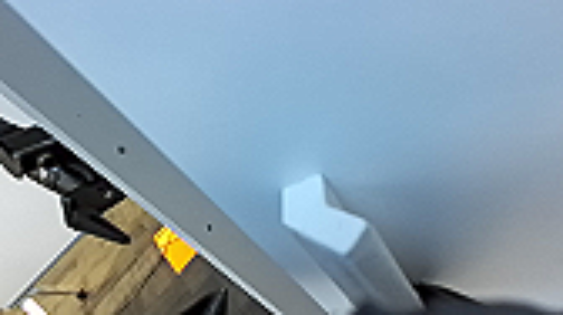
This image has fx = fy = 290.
Report the depth value at the point at column 25, row 222. (Unit: metres)

1.78

Identify whichever of the point at column 102, row 286 and the point at column 88, row 196 lies farther from the camera.

point at column 102, row 286

What is the distance between the point at column 169, row 299 and the point at column 18, row 263, measured point to point (metres)?

0.98

